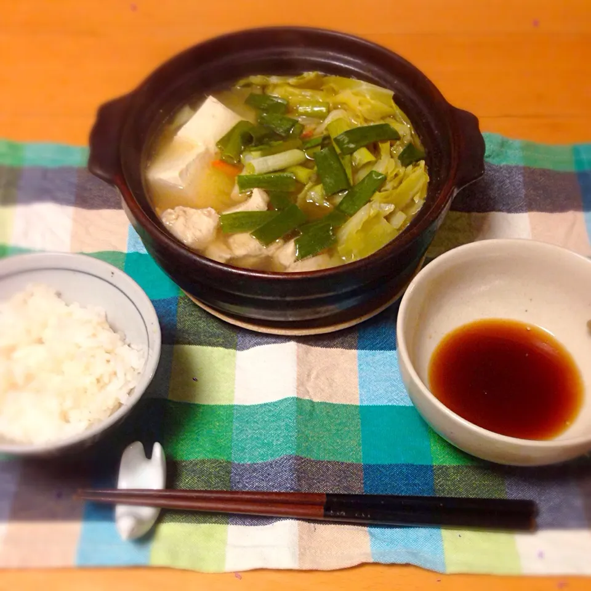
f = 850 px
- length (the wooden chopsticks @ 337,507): 22.3 cm
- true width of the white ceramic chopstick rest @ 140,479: 2.2 cm
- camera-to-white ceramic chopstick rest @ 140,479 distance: 42.6 cm
